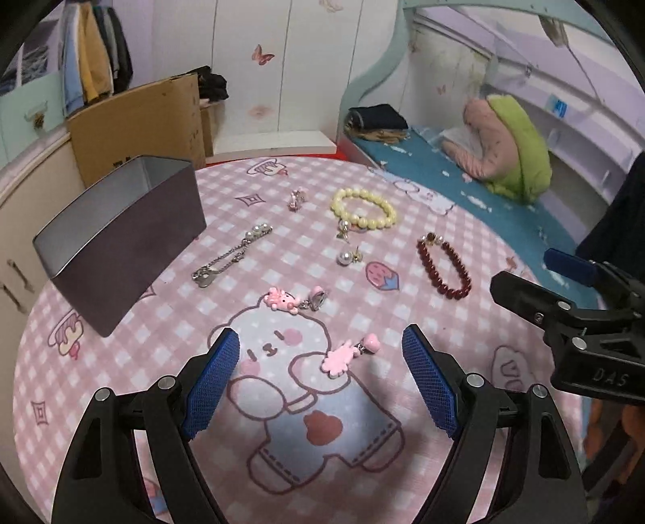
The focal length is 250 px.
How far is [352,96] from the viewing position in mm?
1247

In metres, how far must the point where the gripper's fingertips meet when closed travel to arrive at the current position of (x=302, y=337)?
0.029

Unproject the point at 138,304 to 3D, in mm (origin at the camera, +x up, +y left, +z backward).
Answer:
(-27, 140, -155)

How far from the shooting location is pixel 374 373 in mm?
142

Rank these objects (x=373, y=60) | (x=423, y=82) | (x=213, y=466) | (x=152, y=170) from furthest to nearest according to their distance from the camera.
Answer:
(x=423, y=82), (x=373, y=60), (x=152, y=170), (x=213, y=466)

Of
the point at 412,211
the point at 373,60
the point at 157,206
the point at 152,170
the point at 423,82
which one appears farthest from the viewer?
the point at 423,82

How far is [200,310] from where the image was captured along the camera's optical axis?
0.526ft

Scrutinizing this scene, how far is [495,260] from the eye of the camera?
0.744ft

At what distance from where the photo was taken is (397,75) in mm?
1183

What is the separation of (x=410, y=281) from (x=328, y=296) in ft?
0.234

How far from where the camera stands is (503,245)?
249 mm

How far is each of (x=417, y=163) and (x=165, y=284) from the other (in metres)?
1.239

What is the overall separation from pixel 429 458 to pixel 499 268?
20.8 centimetres

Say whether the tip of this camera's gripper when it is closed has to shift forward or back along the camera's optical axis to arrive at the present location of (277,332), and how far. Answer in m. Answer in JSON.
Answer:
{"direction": "forward", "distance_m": 0.026}

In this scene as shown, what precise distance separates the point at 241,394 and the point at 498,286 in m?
0.156

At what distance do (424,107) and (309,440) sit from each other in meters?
1.929

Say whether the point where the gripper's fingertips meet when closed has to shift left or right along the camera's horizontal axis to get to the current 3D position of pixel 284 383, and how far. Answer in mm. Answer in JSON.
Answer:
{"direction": "left", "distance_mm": 20}

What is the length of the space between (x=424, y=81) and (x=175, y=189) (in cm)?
181.3

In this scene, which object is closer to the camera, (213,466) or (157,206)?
(213,466)

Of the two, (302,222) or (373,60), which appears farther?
(373,60)

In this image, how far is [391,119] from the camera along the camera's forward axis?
118.8 centimetres

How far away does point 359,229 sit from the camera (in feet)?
0.770

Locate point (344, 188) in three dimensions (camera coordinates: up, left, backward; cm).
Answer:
(9.5, -3.0, -28.5)

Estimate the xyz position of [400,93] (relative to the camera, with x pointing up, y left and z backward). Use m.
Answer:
(1.160, -0.539, -1.286)

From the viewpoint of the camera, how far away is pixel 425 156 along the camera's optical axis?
119.7 cm

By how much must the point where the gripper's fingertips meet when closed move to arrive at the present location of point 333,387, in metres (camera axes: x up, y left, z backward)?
(-0.035, -0.009, -0.004)

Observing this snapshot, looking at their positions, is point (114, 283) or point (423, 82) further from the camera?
point (423, 82)
